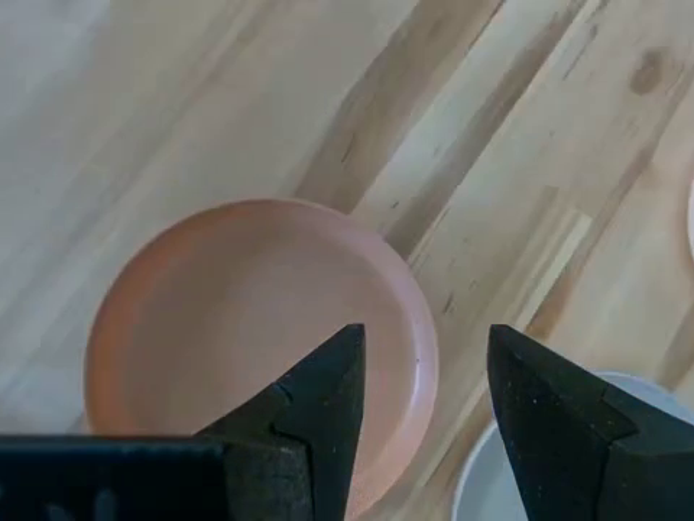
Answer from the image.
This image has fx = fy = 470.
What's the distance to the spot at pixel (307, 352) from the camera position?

The camera is 27.8 cm from the spot at pixel (307, 352).

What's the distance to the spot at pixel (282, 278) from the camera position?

The camera is 27.8 cm from the spot at pixel (282, 278).

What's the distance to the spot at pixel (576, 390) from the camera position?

The camera is 7.0 cm from the spot at pixel (576, 390).

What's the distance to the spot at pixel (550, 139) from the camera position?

The camera is 29.7 cm from the spot at pixel (550, 139).

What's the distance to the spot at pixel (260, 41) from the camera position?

The camera is 28.3 cm from the spot at pixel (260, 41).

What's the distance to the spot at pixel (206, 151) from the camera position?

The camera is 27.7 cm from the spot at pixel (206, 151).

